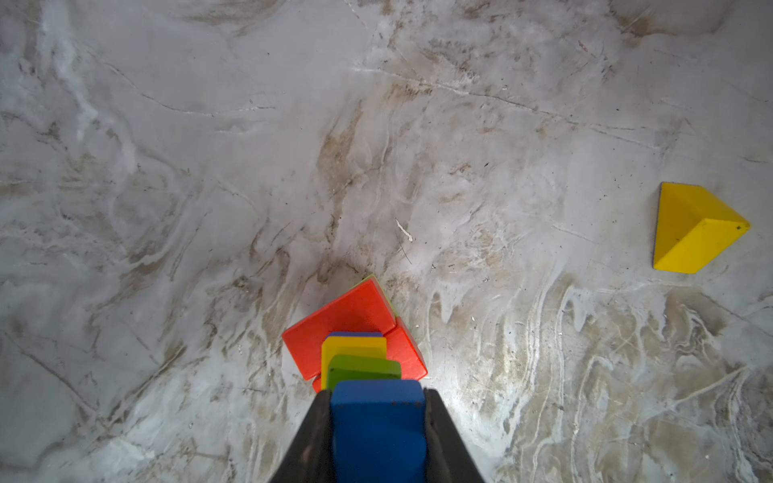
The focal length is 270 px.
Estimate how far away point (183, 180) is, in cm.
20.3
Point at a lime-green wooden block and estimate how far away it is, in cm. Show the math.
Location: (350, 368)
Edge pixels: (327, 373), (397, 361)
Size in pixels = sqrt((397 - 327)^2 + (373 - 361)^2) = 71 px
Physical size ≈ 3.0 cm
Depth = focal length * physical size / size in pixels = 270 * 3.0 / 71 = 11.4 cm
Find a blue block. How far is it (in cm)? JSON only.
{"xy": [379, 441], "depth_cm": 8.2}
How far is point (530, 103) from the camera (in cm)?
19.6
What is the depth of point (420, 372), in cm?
15.1
